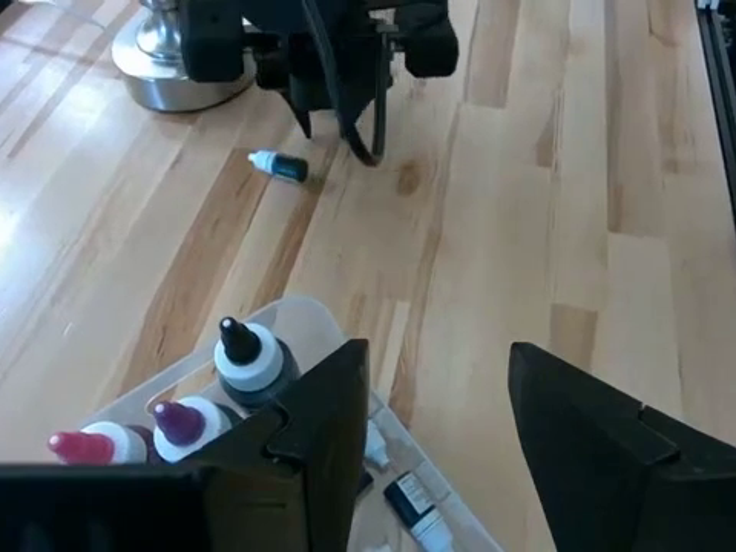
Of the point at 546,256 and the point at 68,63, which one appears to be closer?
the point at 546,256

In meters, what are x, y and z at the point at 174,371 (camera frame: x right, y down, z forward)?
(-0.121, 0.060, 0.319)

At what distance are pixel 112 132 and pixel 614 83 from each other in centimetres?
45.9

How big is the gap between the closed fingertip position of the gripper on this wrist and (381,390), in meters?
0.207

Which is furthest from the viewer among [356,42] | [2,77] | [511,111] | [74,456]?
[2,77]

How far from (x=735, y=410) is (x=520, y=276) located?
15.5 centimetres

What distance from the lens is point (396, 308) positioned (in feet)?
1.112

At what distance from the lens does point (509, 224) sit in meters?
0.372

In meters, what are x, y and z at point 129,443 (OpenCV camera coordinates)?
(-0.096, 0.068, 0.206)

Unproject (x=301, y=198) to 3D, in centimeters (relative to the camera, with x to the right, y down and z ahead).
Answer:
(-5.1, -6.1, 39.5)

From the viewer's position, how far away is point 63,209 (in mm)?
401

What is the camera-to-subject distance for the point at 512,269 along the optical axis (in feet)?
1.150

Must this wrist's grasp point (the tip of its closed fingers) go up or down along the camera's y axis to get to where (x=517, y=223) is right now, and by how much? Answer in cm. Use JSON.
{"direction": "up", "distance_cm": 6.0}

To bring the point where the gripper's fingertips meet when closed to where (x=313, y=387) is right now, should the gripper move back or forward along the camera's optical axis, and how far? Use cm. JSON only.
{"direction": "back", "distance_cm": 2.8}

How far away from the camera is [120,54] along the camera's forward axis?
45.5 cm

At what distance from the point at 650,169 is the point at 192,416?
1.270 feet

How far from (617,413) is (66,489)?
0.067m

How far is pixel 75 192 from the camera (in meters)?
0.409

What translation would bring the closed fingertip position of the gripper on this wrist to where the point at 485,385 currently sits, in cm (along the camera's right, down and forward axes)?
(5.6, 4.9, 19.8)

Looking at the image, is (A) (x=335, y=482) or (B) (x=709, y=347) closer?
(A) (x=335, y=482)

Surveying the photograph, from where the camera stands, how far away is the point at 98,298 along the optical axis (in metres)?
0.355

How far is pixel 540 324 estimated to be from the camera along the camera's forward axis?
0.326 meters

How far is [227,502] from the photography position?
3.7cm

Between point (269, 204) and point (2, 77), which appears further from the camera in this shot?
point (2, 77)

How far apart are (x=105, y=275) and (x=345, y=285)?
0.172m

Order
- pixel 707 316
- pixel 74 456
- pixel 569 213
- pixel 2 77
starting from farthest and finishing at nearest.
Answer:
pixel 2 77 > pixel 569 213 > pixel 707 316 > pixel 74 456

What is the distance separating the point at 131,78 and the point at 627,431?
485 mm
